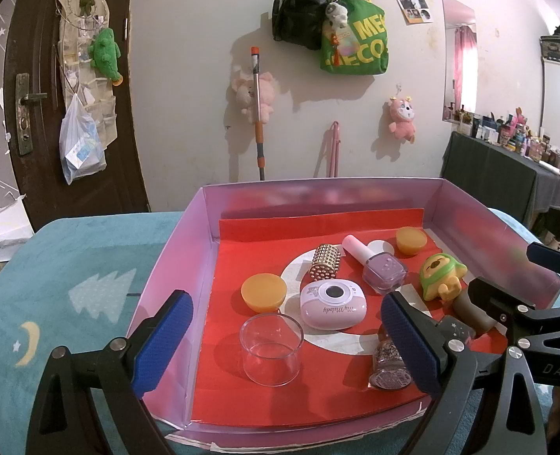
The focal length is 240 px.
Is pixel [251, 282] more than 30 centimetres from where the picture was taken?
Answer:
No
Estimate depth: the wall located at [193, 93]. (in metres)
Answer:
About 1.005 metres
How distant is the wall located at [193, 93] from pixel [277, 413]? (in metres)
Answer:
About 1.249 metres
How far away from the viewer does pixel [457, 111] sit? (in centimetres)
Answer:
About 105.6 centimetres
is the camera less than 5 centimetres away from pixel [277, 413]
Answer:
No
